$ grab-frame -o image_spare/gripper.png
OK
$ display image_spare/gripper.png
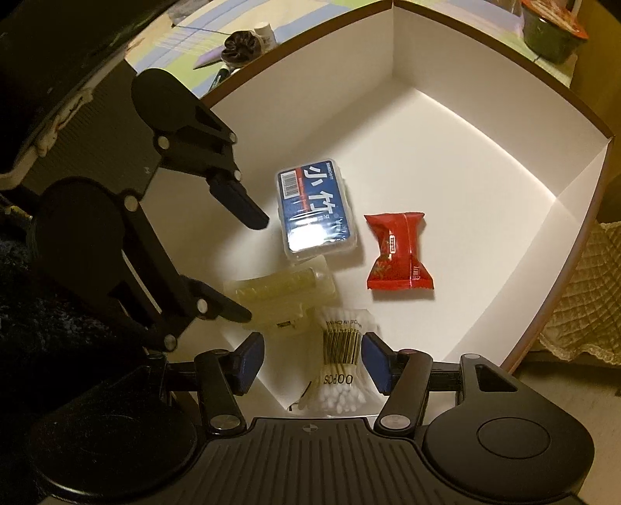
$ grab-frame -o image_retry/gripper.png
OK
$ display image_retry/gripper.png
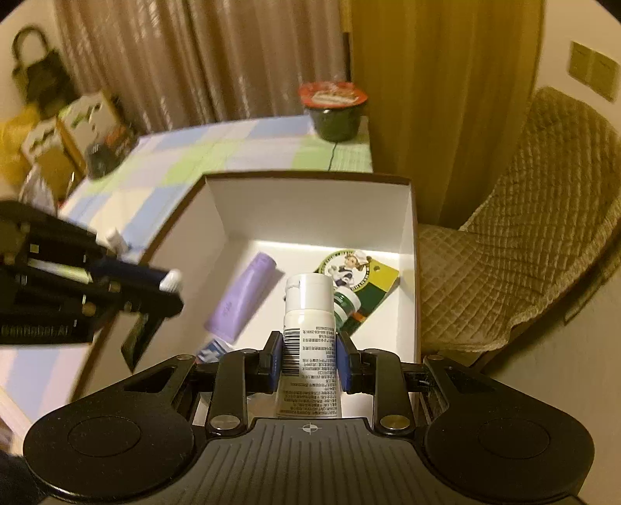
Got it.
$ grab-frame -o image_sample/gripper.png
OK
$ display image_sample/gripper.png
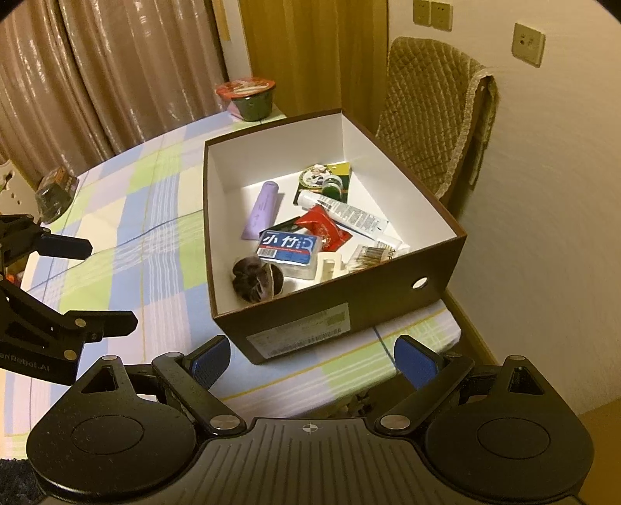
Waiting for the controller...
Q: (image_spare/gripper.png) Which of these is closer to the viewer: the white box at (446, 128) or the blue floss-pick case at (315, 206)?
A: The blue floss-pick case
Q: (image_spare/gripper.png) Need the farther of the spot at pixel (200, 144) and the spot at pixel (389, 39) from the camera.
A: The spot at pixel (389, 39)
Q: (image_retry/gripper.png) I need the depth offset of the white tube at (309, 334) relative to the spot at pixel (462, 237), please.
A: About -661 millimetres
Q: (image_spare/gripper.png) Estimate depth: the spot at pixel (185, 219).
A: About 247 millimetres
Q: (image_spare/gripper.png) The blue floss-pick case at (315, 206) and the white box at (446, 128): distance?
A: About 177 millimetres
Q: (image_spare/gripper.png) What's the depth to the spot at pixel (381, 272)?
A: About 213 millimetres
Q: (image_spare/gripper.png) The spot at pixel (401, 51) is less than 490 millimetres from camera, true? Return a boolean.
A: True
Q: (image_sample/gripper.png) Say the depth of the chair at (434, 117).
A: About 696 millimetres
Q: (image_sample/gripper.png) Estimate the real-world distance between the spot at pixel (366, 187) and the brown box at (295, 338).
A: About 299 millimetres
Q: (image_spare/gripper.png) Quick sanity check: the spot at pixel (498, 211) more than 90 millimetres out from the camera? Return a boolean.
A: True
